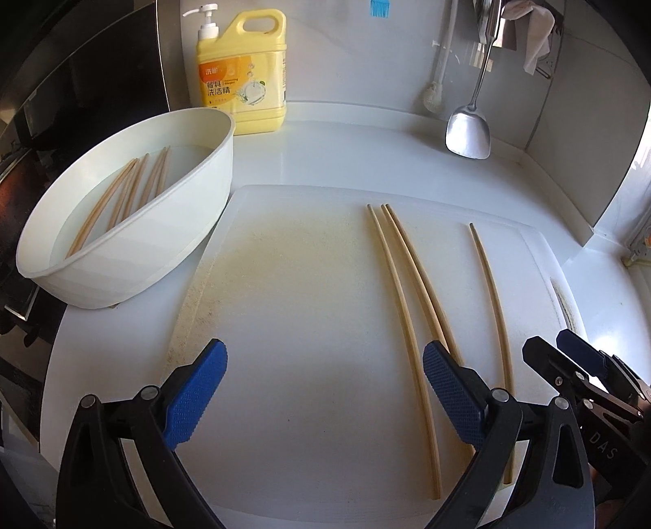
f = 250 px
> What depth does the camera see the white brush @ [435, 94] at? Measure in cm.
Roughly 33.4 cm.
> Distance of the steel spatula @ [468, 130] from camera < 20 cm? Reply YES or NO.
NO
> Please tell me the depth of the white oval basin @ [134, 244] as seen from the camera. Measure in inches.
It's roughly 5.0 in from the lens.
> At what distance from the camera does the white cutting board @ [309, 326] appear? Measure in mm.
Maybe 155 mm.
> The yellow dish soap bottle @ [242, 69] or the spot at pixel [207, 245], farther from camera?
The yellow dish soap bottle @ [242, 69] is the more distant one.
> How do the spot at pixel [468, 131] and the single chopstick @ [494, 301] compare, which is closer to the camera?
Should be the single chopstick @ [494, 301].
